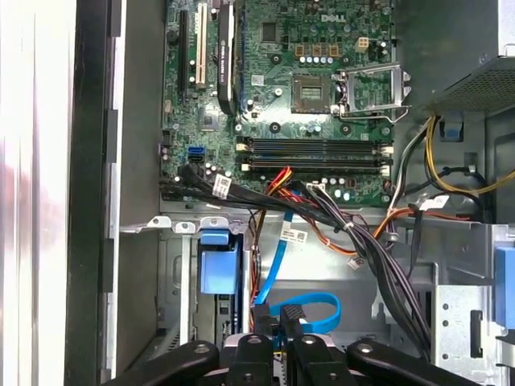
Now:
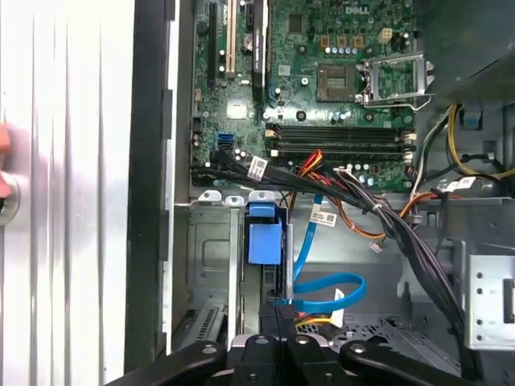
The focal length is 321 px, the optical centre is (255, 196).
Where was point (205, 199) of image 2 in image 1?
[154, 226]
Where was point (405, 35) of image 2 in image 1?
[383, 44]
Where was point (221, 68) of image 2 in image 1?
[192, 79]
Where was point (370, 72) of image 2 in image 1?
[346, 83]
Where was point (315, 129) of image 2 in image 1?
[289, 142]
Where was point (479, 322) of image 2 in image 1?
[444, 356]
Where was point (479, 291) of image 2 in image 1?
[444, 323]
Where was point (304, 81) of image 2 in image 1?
[278, 92]
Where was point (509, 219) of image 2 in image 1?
[479, 245]
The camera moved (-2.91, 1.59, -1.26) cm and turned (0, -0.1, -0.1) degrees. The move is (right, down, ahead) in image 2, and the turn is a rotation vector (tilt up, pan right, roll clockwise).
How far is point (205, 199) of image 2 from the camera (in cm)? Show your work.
In image 1: (154, 226)
Lens distortion: small
With the camera's turn undone = (154, 226) rotated by (0, 0.1, 0.1) degrees = (155, 226)
Shift in x = 155 − 205 = -50 px
Pixels from centre = 155 − 255 = -100 px
Depth = (focal length × move right − pixels from centre × move ahead) ÷ shift = (321 × (-2.91) − (-100) × (-1.26)) ÷ (-50) = (-934.11 − 126) ÷ (-50) = -1060.11 ÷ (-50) = 21.2 cm
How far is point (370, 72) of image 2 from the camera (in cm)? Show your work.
In image 1: (346, 83)
Lens distortion: small
With the camera's turn undone = (346, 83) rotated by (0, 0.1, 0.1) degrees = (347, 83)
Shift in x = 347 − 370 = -23 px
Pixels from centre = 347 − 255 = 92 px
Depth = (focal length × move right − pixels from centre × move ahead) ÷ shift = (321 × (-2.91) − 92 × (-1.26)) ÷ (-23) = (-934.11 − (-115.92)) ÷ (-23) = -818.19 ÷ (-23) = 35.6 cm
